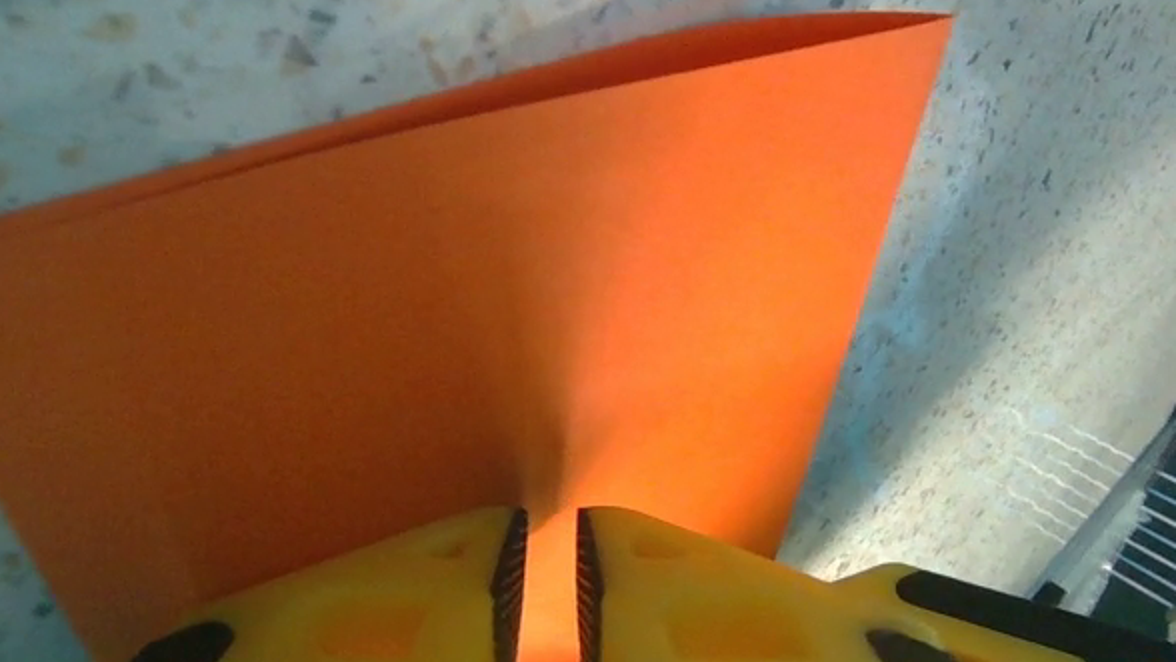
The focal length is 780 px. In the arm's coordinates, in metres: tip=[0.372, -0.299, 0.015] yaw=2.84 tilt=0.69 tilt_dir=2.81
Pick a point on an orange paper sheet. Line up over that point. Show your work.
Orange paper sheet: pixel (551, 289)
Spot straight below the gripper: (534, 531)
Gap right in the image ≈ 0.001 m
Gap up in the image ≈ 0.035 m
Image right, in the arm's axes = (cos(yaw), sin(yaw)) = (cos(2.84), sin(2.84)) = (-0.955, 0.297)
Image up, in the arm's axes = (-sin(yaw), cos(yaw)) = (-0.297, -0.955)
Move = gap right × image right + gap up × image up = 0.001 × (-0.955, 0.297) + 0.035 × (-0.297, -0.955) = (-0.011, -0.033) m
Goal = tip + move = (0.372, -0.299) + (-0.011, -0.033) = (0.361, -0.332) m
Distance to move = √((-0.011)² + (-0.033)²) = 0.035 m
Lined up already (within 0.02 m)? 0.035 ≥ 0.02, so no
